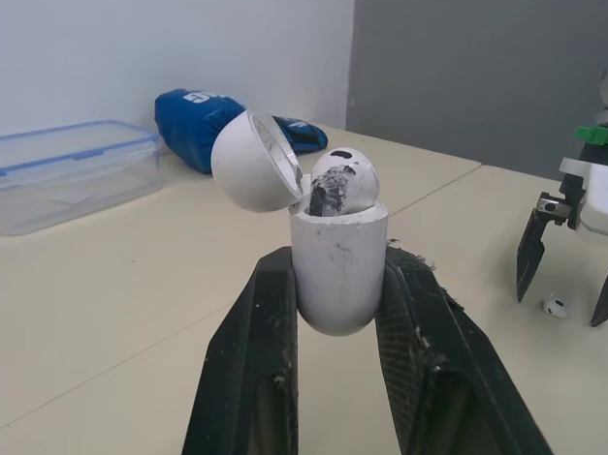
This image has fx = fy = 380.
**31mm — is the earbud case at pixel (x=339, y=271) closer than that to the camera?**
no

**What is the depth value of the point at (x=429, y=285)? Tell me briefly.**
The point at (x=429, y=285) sits 7.2cm from the camera.

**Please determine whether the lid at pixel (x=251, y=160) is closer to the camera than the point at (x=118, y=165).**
yes

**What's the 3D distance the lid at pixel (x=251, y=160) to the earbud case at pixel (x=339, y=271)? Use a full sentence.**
The vector from the lid at pixel (x=251, y=160) to the earbud case at pixel (x=339, y=271) has a length of 2.7cm.

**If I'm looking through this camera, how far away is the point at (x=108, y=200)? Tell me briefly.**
The point at (x=108, y=200) sits 47.6cm from the camera.

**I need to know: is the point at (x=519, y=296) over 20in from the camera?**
no

